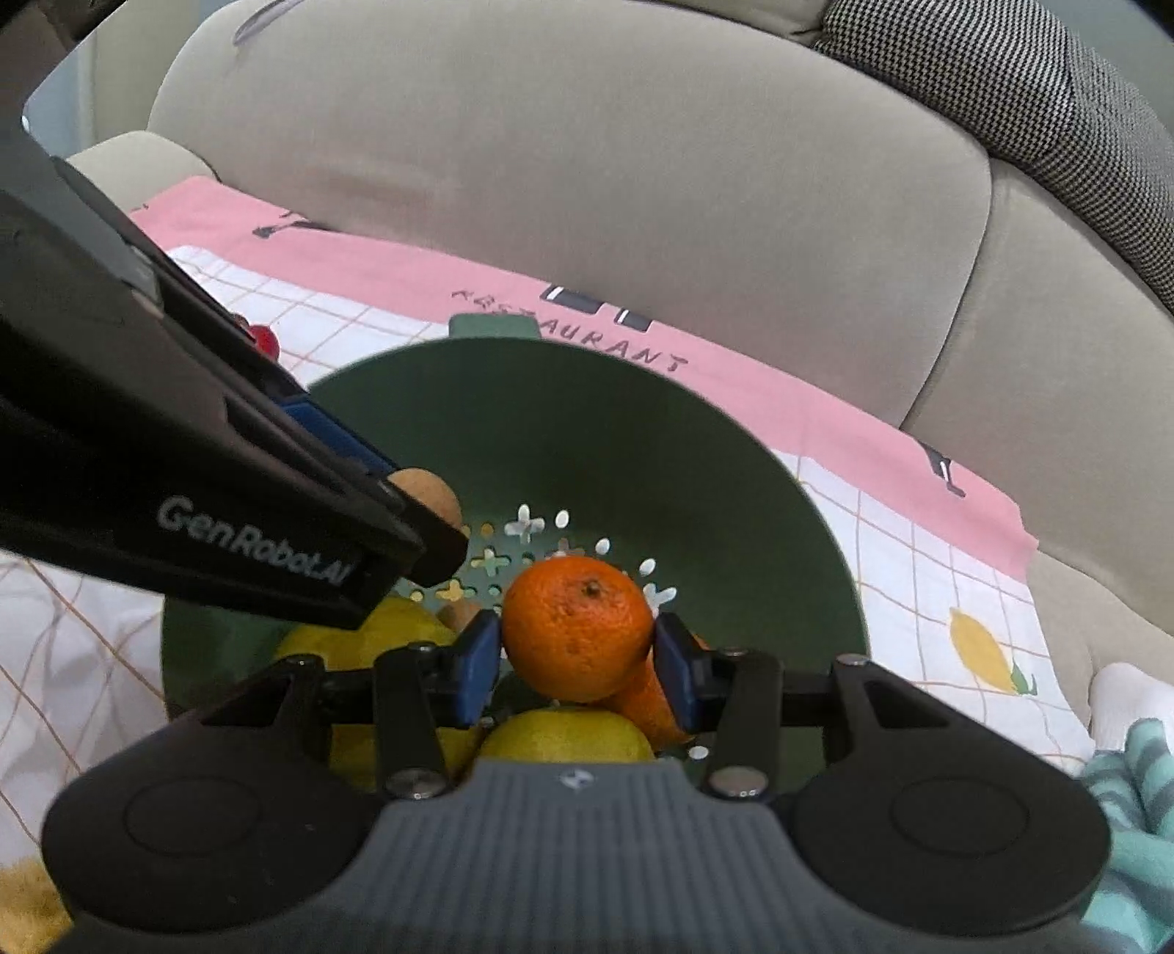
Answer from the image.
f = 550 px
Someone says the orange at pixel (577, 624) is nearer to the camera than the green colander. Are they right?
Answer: Yes.
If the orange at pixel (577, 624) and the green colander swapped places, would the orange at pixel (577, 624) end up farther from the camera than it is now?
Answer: Yes.
